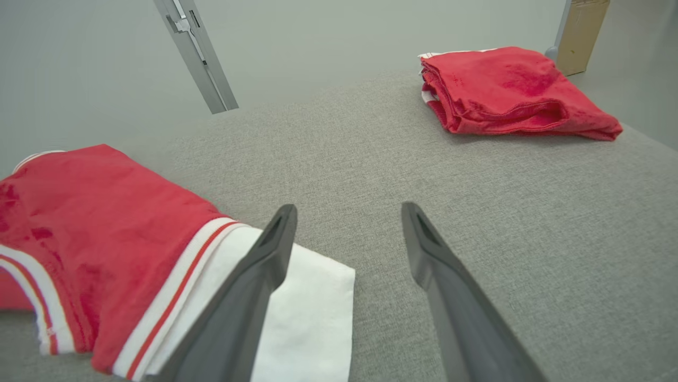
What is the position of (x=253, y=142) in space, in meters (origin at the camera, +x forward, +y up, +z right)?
(0.305, 0.055, -0.097)

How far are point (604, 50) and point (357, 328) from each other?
2.126m

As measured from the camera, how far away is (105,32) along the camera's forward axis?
1.838 ft

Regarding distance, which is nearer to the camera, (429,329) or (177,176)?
(429,329)

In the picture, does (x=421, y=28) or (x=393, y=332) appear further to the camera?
(x=421, y=28)

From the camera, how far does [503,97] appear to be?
247 mm

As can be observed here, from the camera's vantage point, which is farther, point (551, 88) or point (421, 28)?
point (421, 28)

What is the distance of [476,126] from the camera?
0.233 metres

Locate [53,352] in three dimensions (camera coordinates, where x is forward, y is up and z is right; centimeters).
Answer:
(14.8, -10.0, -17.4)

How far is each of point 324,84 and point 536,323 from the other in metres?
0.707

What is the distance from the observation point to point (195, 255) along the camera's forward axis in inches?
6.40

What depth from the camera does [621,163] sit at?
208mm

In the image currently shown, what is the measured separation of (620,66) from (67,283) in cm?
205.6

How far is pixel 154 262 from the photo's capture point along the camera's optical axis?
0.166 m

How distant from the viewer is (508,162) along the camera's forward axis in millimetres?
223

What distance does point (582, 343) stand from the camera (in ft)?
0.437

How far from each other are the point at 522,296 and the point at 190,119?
2.660 feet
